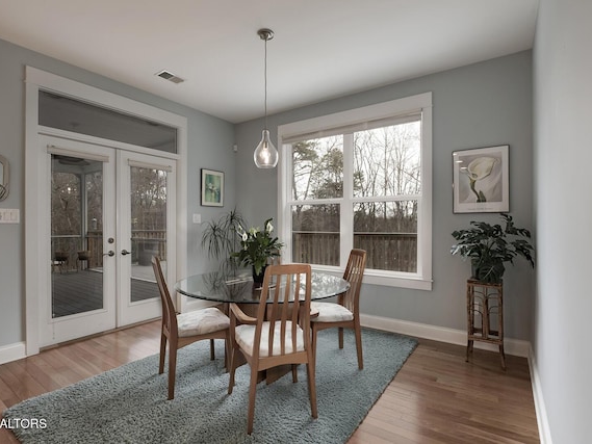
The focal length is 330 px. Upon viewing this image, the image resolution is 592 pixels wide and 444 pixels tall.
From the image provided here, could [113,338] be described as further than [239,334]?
Yes

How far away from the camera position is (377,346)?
10.4 feet

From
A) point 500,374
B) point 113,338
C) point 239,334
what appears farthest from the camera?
point 113,338

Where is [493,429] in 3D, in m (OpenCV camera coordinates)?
(1.15, 1.21, 1.95)

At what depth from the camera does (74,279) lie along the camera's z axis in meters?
3.28

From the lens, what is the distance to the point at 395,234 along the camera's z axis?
3.77m

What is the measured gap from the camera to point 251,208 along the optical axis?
16.2 ft

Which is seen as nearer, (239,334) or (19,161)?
(239,334)

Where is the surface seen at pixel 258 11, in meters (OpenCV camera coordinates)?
(-0.28, -1.57, 2.43)

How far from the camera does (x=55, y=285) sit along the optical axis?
3131 mm

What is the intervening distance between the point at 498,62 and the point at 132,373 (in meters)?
4.21

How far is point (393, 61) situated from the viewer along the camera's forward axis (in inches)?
126

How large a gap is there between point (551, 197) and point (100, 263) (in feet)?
13.0

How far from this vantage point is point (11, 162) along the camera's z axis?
2792 millimetres

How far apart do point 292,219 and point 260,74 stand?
1937 millimetres

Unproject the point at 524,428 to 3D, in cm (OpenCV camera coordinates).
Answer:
(134, 122, 196)

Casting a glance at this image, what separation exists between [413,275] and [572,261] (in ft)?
7.86

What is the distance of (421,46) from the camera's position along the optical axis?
2.92m

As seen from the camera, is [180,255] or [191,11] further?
[180,255]

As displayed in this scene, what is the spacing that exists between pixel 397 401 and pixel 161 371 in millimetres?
1760

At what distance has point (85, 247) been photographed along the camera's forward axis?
3.38m

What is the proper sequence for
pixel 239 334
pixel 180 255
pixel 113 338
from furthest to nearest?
pixel 180 255 > pixel 113 338 > pixel 239 334

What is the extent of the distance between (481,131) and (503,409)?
2367 millimetres
